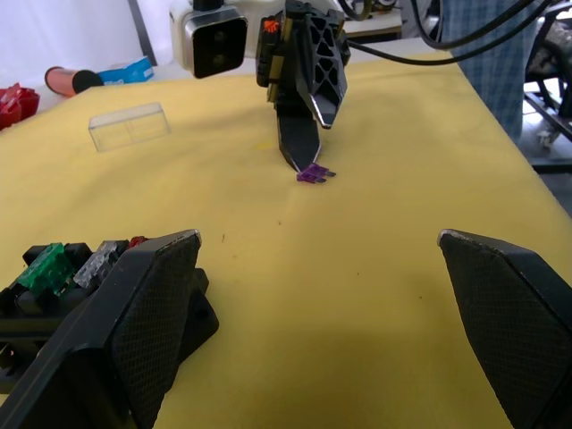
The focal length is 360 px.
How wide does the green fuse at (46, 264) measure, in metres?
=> 0.018 m.
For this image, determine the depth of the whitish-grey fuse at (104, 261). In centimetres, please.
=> 12.0 cm.
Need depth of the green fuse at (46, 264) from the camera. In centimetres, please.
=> 12.1 cm.
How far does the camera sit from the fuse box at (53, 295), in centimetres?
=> 11.9 cm.
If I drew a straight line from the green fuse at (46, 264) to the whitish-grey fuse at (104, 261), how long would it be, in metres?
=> 0.021 m.
